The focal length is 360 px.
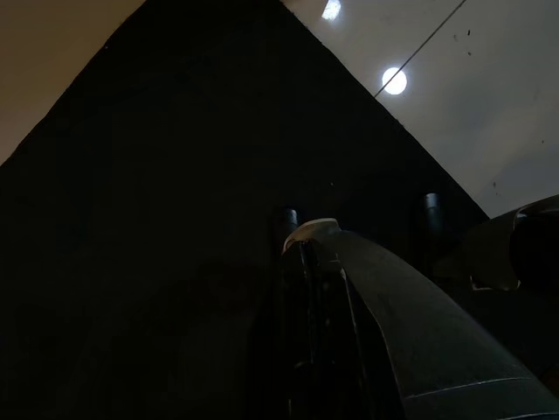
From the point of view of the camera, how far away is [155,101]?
616 millimetres

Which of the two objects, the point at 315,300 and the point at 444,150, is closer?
the point at 315,300

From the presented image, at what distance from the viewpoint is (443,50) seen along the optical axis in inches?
25.80

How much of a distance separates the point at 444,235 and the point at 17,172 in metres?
0.75

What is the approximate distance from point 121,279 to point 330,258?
608 millimetres

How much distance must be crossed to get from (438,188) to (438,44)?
0.27m

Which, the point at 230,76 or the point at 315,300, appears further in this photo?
the point at 230,76

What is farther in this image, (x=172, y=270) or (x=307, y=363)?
(x=172, y=270)

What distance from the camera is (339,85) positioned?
2.168 feet

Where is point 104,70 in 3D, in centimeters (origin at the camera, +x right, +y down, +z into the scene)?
(-30.4, -23.6, 60.4)

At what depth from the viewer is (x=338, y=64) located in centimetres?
65.7

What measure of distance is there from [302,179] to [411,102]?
0.824 ft

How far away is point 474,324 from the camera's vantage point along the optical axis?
0.11m

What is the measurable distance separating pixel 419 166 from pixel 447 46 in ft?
0.73

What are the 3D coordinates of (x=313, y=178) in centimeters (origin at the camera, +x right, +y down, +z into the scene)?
(5.7, -5.8, 66.2)

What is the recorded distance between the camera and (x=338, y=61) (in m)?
0.66

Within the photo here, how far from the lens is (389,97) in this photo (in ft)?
2.18

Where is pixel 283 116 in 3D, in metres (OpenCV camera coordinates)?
(0.002, -0.167, 0.647)

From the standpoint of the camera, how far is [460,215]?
0.72 metres

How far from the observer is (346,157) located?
67.1 centimetres

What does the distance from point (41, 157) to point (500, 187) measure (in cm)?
83.1
